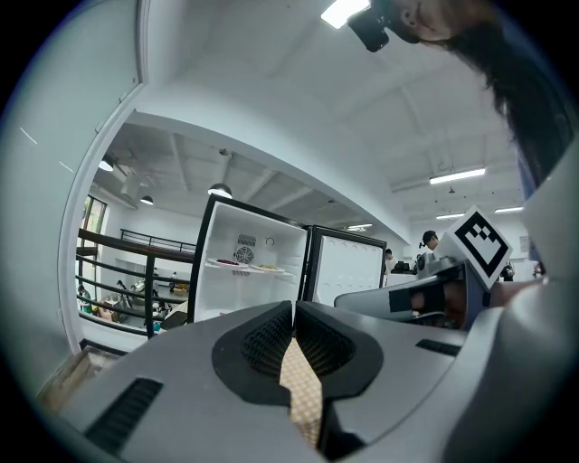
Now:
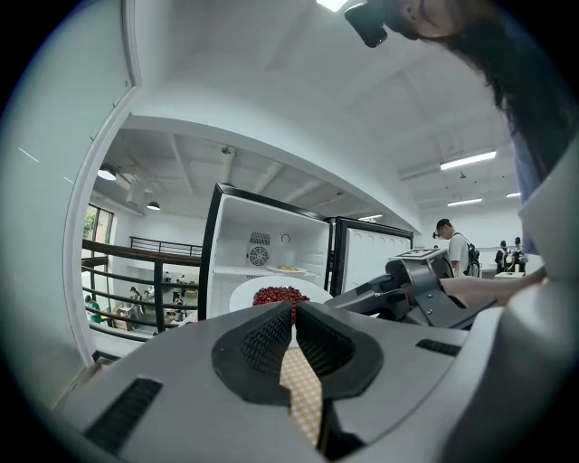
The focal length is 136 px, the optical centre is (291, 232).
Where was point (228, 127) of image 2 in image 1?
[227, 132]
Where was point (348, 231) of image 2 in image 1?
[323, 238]
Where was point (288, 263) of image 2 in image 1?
[269, 263]
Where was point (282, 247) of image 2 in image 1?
[266, 249]
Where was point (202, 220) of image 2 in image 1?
[194, 218]
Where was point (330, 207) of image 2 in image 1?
[322, 213]
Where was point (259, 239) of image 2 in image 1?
[245, 240]
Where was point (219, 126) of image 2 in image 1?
[218, 130]
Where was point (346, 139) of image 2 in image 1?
[339, 150]
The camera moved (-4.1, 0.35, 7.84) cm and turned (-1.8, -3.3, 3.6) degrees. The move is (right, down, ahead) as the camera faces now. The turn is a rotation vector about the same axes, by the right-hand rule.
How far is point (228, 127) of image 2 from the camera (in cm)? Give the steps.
Match in image 1: (227, 132)
Lens distortion: too large to triangulate
Estimated depth: about 106.7 cm
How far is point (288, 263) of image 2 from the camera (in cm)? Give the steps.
Match in image 1: (269, 263)
Lens distortion: small
Corrected for the turn = (269, 263) rotated by (1.8, 3.3, -3.6) degrees = (279, 259)
Disparity in x = 279 - 288 = -9 px, too small to triangulate
Estimated depth: about 62.7 cm
